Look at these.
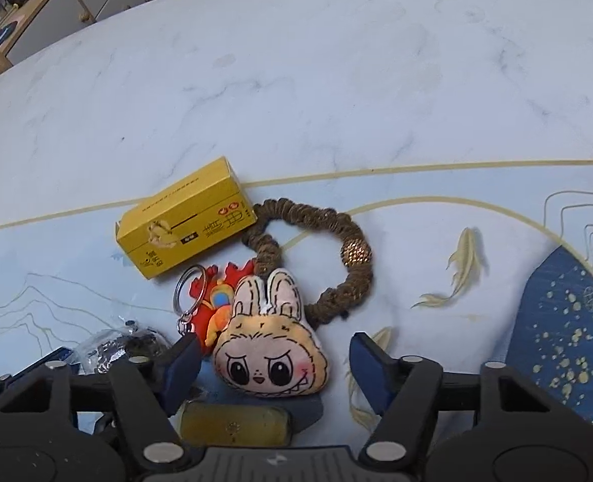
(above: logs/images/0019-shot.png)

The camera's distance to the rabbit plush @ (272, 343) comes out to 15.2cm.
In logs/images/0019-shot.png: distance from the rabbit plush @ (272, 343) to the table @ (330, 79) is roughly 18.5cm
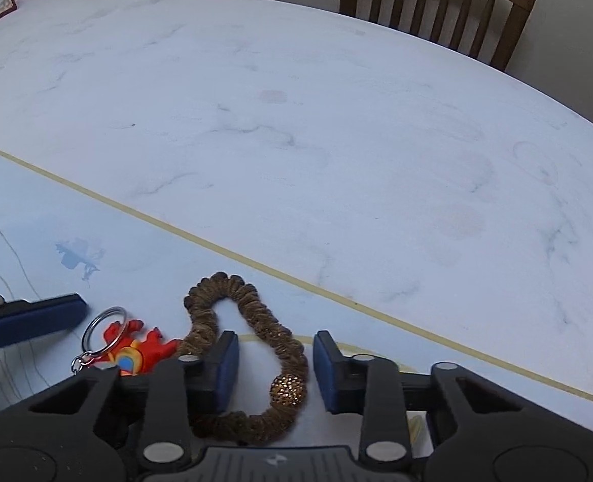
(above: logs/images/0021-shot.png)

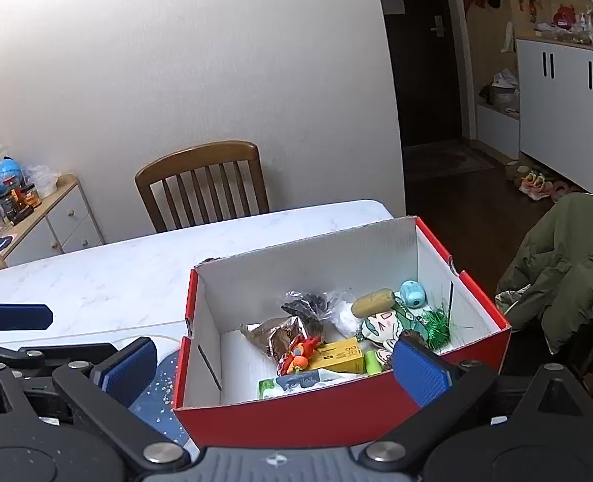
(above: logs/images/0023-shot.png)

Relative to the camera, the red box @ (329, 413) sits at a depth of 27.1cm.
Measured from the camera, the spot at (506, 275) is 78.6cm away.
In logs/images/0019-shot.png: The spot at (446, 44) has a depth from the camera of 24.4cm.
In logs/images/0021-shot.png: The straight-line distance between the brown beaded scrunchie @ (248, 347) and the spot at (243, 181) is 9.8cm.
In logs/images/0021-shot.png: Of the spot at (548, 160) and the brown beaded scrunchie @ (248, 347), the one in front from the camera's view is the brown beaded scrunchie @ (248, 347).
